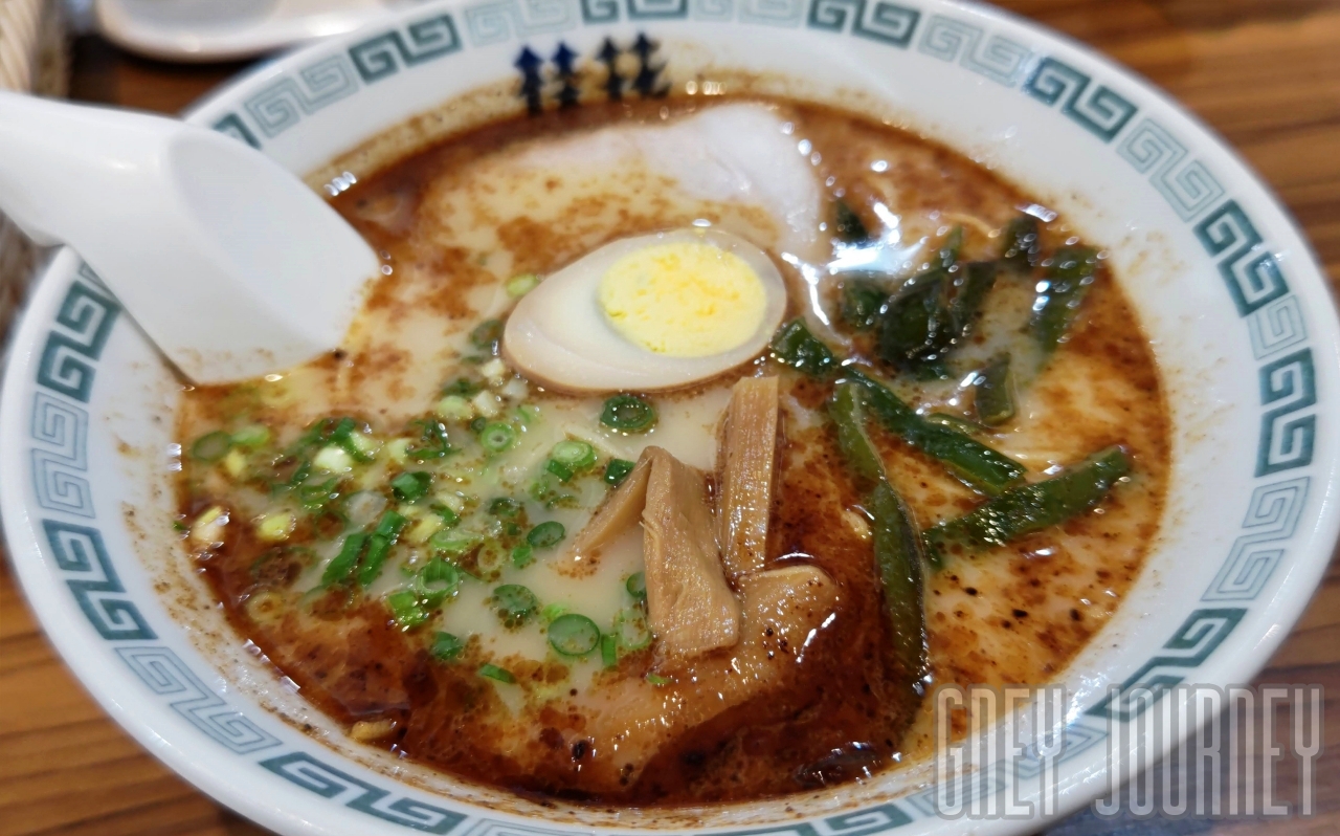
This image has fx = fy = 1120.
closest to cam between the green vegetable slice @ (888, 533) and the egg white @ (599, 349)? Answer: The green vegetable slice
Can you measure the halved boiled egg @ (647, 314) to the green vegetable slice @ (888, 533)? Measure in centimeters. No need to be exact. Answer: 6 centimetres
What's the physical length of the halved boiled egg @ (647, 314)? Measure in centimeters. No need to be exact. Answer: 5 centimetres
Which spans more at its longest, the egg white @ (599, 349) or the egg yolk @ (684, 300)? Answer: The egg white
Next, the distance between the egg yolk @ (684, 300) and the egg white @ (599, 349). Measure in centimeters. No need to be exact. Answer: 2 centimetres
